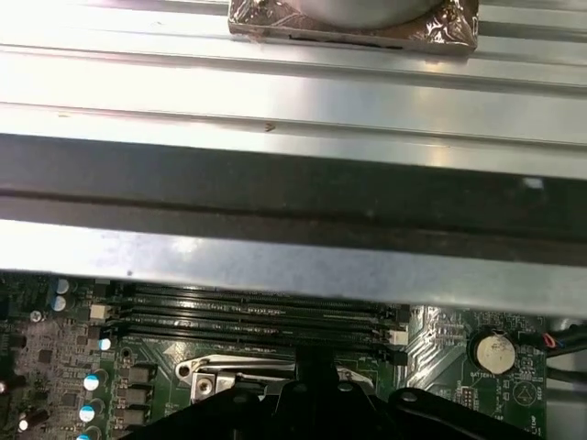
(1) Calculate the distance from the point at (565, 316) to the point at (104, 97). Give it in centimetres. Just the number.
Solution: 26.0
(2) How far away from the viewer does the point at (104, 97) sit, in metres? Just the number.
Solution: 0.233
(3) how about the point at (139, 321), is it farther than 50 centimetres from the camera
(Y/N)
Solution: N
